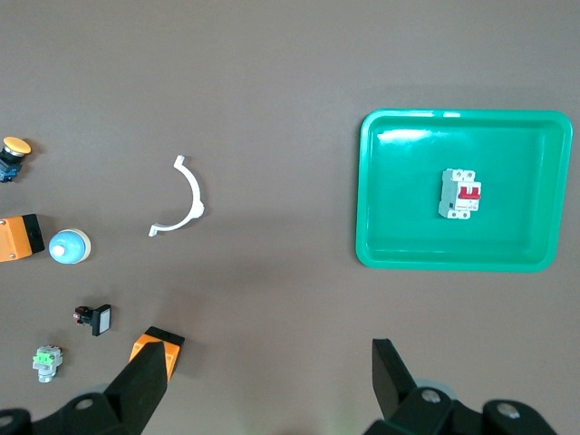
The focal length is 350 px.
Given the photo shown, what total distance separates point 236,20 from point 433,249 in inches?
20.07

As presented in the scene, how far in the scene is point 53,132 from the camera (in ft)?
2.02

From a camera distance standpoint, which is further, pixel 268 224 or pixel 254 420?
pixel 254 420

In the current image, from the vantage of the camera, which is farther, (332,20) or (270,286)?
(270,286)

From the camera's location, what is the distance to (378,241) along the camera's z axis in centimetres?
61.6

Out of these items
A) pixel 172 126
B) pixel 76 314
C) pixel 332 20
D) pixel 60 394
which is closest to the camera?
pixel 332 20

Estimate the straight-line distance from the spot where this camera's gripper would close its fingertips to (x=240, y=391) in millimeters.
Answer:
590

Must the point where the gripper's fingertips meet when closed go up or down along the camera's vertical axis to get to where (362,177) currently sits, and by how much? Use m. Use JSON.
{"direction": "up", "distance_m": 0.128}

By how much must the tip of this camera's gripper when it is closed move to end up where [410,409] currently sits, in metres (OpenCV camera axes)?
(0.045, -0.005, -0.065)

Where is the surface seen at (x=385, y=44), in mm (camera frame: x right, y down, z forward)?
(151, -282, 563)

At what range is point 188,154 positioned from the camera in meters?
0.61

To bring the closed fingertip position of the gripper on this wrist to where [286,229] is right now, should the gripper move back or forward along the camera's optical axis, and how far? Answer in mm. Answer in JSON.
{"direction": "forward", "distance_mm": 458}

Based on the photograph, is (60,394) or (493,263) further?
(60,394)

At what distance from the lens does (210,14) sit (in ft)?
1.87

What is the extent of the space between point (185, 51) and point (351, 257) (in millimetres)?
451

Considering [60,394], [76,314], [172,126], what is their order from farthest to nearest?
[60,394], [76,314], [172,126]

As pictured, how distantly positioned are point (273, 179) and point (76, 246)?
1.209 ft

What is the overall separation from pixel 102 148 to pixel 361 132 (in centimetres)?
44.8

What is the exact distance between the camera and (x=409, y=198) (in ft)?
1.97

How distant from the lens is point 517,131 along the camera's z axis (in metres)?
0.57

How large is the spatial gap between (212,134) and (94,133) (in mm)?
211

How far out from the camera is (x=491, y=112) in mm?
551

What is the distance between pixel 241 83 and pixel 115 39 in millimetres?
225

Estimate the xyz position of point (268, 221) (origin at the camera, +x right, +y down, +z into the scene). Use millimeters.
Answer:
(-41, 5, 621)

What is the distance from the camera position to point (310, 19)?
1.847 ft

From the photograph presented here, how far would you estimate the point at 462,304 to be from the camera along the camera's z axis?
0.63m

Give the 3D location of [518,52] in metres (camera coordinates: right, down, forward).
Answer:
(0.362, -0.267, 0.554)
